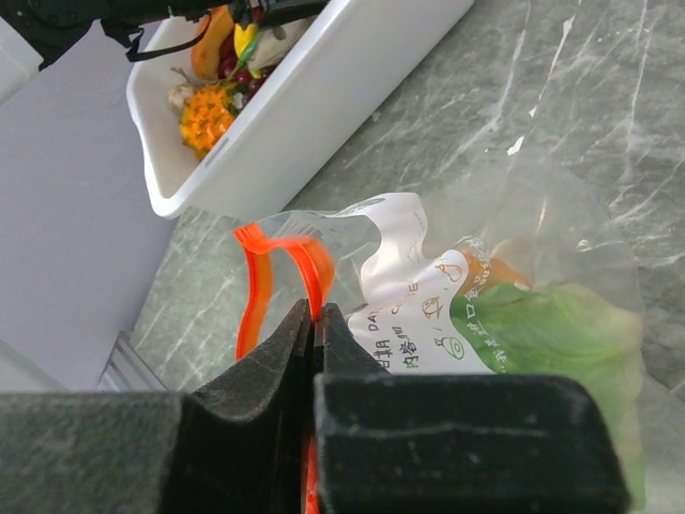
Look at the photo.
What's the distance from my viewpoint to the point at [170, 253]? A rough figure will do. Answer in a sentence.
Along the camera's viewing axis, the point at [170, 253] is 0.74 meters out.
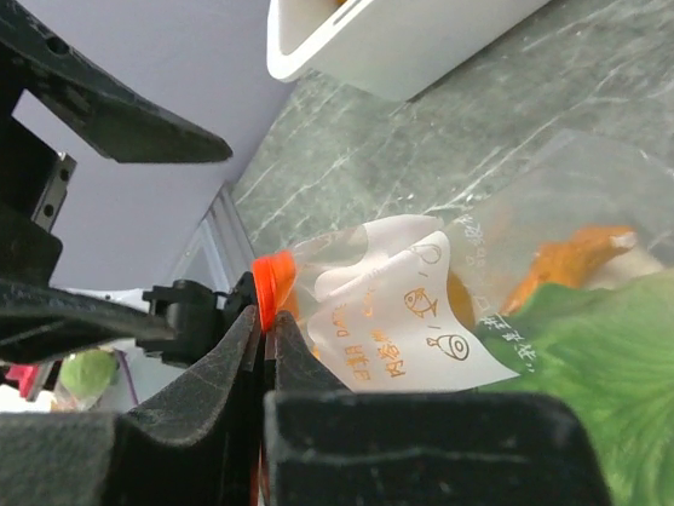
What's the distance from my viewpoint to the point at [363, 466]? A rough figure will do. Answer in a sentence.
Along the camera's viewing axis, the point at [363, 466] is 0.03 meters out.
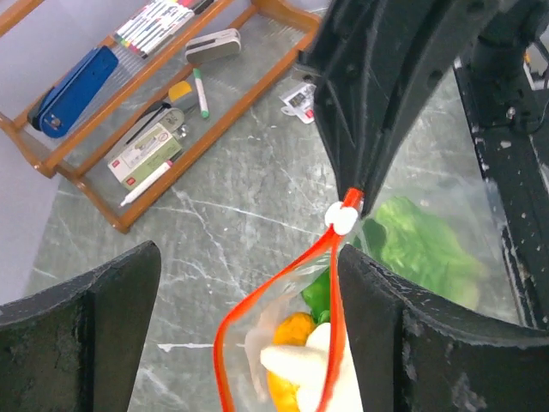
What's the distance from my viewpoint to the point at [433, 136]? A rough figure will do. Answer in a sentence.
Along the camera's viewing axis, the point at [433, 136] is 0.52 meters out.
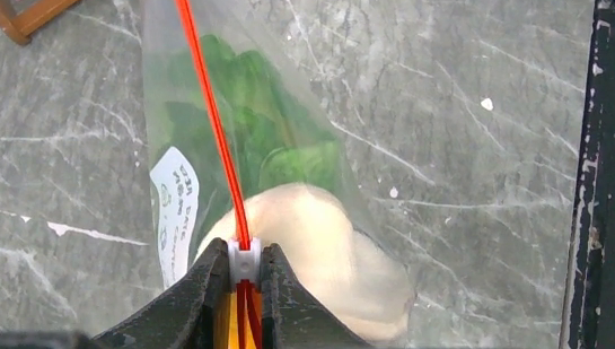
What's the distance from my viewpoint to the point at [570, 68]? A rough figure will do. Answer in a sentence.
Along the camera's viewing axis, the point at [570, 68] is 0.42 meters out.
